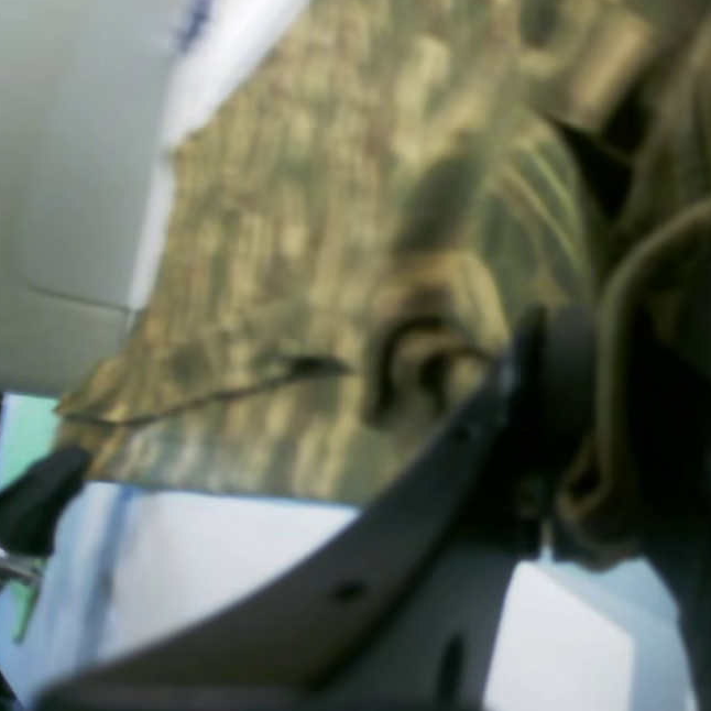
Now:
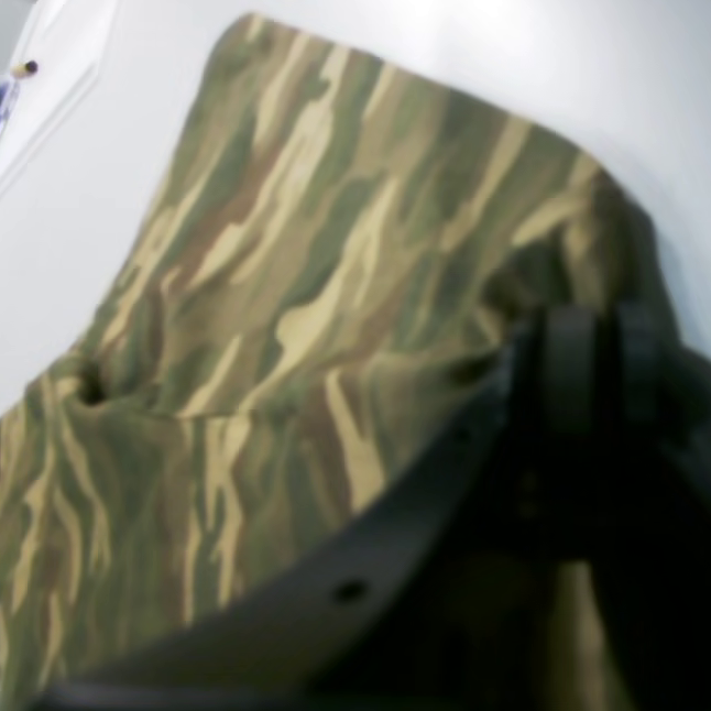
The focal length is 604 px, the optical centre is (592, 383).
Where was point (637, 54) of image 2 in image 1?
out of view
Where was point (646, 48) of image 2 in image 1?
out of view
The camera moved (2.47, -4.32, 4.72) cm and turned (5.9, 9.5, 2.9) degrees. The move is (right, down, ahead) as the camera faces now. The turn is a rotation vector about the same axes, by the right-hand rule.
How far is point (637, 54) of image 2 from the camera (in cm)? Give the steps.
In image 1: out of view, so can't triangulate
Depth ~ 13.6 cm
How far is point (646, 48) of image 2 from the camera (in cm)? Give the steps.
In image 1: out of view, so can't triangulate
Depth ~ 13.5 cm
